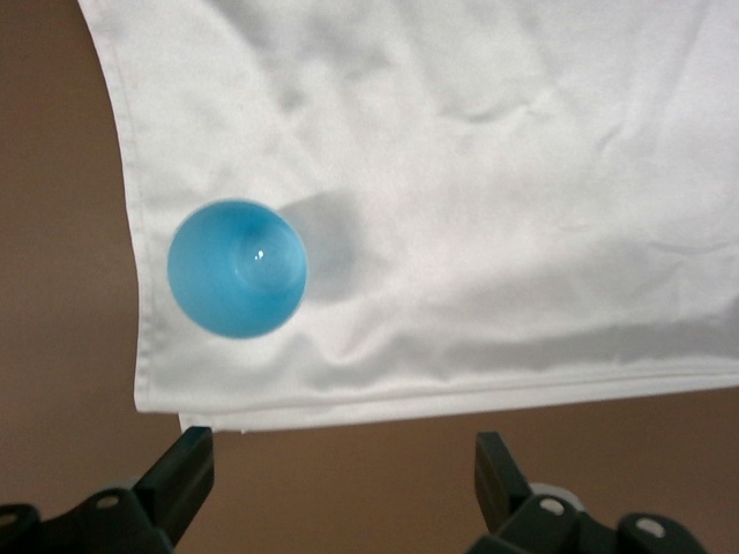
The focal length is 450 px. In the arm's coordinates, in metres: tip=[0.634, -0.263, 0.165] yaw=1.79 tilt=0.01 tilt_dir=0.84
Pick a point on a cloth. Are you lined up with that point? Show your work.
Cloth: pixel (501, 178)
Going straight down, the gripper lands at: (357, 347)
Offset right in the picture ≈ 0.104 m
Offset up in the picture ≈ 0.118 m
Picture right, in the arm's axes = (cos(yaw), sin(yaw)) = (cos(1.79), sin(1.79)) = (-0.217, 0.976)
Picture up, in the arm's axes = (-sin(yaw), cos(yaw)) = (-0.976, -0.217)
Move = offset right · picture right + offset up · picture up = 0.104 · (-0.217, 0.976) + 0.118 · (-0.976, -0.217) = (-0.138, 0.076) m
New position = tip + move = (0.634, -0.263) + (-0.138, 0.076) = (0.496, -0.187) m
Length of the move = √((-0.138)² + 0.076²) = 0.158 m
Lined up (within 0.02 m)? 0.158 ≥ 0.02, so no
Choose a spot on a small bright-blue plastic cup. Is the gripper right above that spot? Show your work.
Small bright-blue plastic cup: pixel (237, 264)
Going straight down, the gripper lands at: (357, 347)
Offset right in the picture ≈ -0.065 m
Offset up in the picture ≈ 0.065 m
Picture right, in the arm's axes = (cos(yaw), sin(yaw)) = (cos(1.79), sin(1.79)) = (-0.217, 0.976)
Picture up, in the arm's axes = (-sin(yaw), cos(yaw)) = (-0.976, -0.217)
Move = offset right · picture right + offset up · picture up = -0.065 · (-0.217, 0.976) + 0.065 · (-0.976, -0.217) = (-0.049, -0.078) m
New position = tip + move = (0.634, -0.263) + (-0.049, -0.078) = (0.585, -0.341) m
Length of the move = √((-0.049)² + (-0.078)²) = 0.092 m
Lined up (within 0.02 m)? 0.092 ≥ 0.02, so no
